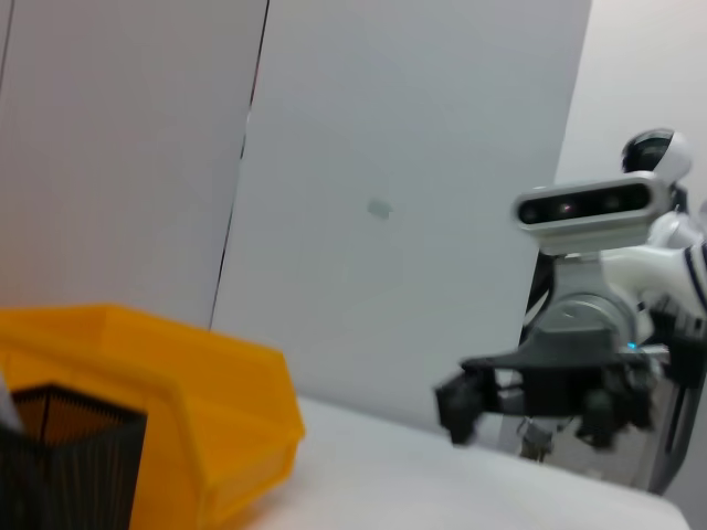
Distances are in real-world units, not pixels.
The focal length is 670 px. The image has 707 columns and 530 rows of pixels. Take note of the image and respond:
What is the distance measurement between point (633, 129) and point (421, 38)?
183.4cm

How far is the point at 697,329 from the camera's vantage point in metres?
1.992

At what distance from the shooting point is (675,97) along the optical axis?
2.374m

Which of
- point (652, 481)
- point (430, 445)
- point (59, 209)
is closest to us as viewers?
point (59, 209)

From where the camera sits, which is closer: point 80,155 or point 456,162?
point 80,155

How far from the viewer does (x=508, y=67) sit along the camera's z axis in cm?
81.7

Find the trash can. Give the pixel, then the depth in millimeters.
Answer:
(200, 399), 560 millimeters

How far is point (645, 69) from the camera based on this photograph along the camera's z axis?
2.381m

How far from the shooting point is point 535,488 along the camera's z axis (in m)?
0.693

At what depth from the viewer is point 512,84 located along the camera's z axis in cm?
81.6

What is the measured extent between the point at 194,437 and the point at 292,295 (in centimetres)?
47.6

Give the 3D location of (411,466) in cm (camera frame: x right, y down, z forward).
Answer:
(6.6, 20.3, 68.7)

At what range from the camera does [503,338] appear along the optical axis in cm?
82.0

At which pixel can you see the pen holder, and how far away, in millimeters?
(66,453), 317 millimeters

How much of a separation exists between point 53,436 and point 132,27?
1.336 feet

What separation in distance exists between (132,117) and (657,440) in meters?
1.984

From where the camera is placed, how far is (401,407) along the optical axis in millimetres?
851

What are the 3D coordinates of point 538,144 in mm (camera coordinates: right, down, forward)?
(230, -148, 808)

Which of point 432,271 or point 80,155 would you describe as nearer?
point 80,155
